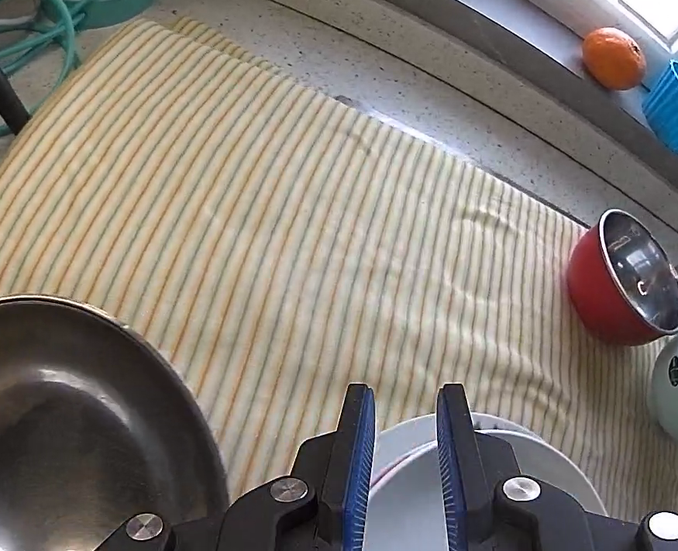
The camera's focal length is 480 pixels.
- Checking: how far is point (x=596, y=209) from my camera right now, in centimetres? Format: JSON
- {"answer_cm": 46.4}
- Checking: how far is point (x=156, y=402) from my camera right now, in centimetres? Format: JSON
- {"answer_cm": 16.5}
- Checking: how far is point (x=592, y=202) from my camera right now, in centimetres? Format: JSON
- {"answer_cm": 46.7}
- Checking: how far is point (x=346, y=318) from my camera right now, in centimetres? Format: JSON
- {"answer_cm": 26.8}
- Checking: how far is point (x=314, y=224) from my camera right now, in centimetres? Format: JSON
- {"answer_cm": 28.9}
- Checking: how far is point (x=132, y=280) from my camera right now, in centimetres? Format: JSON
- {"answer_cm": 23.6}
